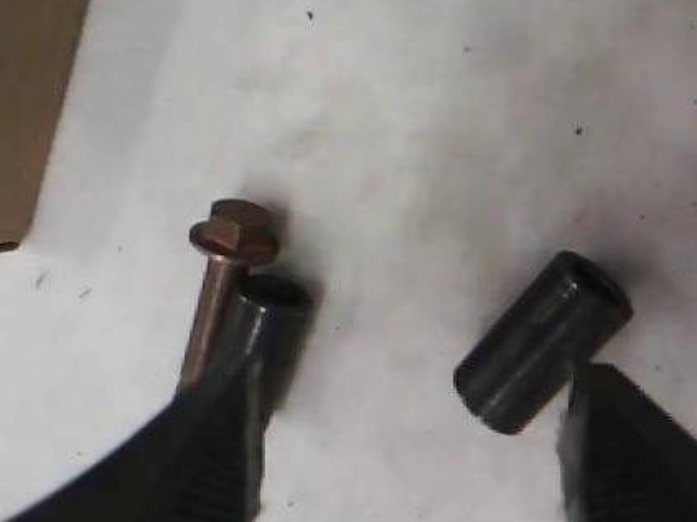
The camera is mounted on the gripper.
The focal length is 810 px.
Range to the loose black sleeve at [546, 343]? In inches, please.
Approximately 5.8in.
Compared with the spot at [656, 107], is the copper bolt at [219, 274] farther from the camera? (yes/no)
Yes.
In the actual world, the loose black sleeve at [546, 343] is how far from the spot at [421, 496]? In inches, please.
Somewhere around 2.2in.
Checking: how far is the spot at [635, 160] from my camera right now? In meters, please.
Roughly 0.148m.
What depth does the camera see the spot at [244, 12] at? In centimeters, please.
Around 18.6cm.
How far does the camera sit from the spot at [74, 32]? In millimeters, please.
Around 211mm.
